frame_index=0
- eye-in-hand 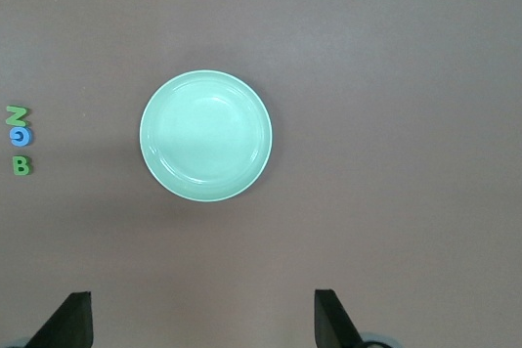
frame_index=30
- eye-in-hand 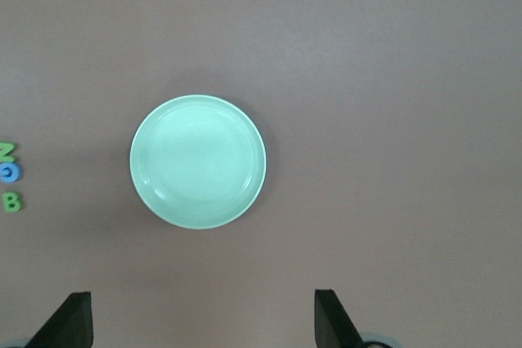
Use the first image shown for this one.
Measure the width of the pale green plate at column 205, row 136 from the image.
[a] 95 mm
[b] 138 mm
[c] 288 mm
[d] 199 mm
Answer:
d
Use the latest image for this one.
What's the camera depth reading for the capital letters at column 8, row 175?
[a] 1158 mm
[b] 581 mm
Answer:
b
